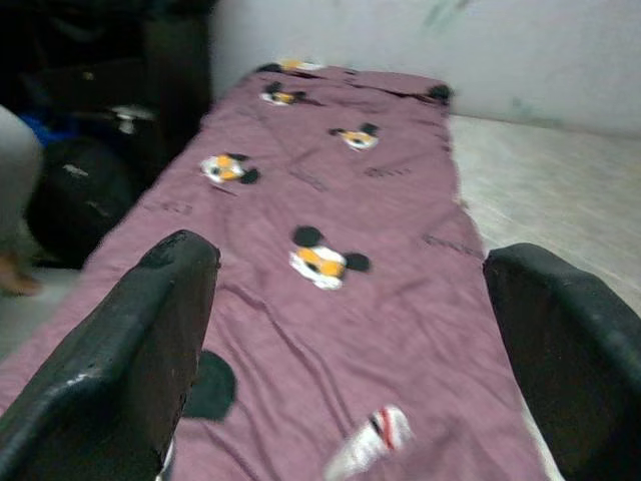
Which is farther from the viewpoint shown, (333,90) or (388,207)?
(333,90)

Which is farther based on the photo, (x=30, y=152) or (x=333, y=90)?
(x=333, y=90)

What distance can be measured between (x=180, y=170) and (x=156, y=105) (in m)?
0.32

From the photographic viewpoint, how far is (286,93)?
3.789 ft

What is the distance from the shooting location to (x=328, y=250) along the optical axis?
67.9 centimetres

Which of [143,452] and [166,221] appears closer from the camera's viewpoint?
[143,452]

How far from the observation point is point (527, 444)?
16.99 inches

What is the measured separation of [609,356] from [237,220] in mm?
690

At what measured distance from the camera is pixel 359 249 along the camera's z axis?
685 mm

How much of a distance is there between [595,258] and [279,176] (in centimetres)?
62.1

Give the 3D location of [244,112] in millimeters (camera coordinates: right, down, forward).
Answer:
(-193, -322, 1060)

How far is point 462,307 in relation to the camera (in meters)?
0.60

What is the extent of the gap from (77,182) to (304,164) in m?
0.61

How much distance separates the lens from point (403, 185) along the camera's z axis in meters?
0.85

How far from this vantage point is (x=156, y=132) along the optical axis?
1.11 metres

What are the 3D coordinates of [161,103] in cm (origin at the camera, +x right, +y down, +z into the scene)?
(-41.1, -34.8, 106.8)

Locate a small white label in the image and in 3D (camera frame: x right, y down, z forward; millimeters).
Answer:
(366, 441), at (47, 204, 410)

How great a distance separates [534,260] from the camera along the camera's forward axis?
8.5 centimetres
